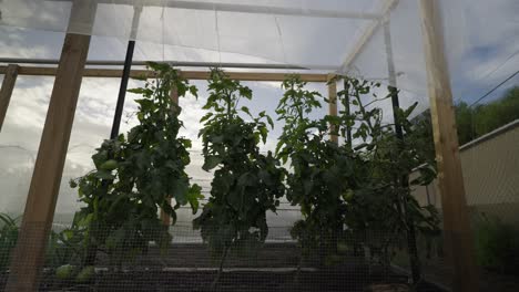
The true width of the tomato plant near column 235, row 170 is 0.62 m.
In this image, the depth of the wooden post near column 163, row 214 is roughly 3.66 m.
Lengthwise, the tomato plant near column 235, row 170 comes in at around 1.67 m.
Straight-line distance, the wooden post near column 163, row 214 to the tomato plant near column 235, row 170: 1.38 m.
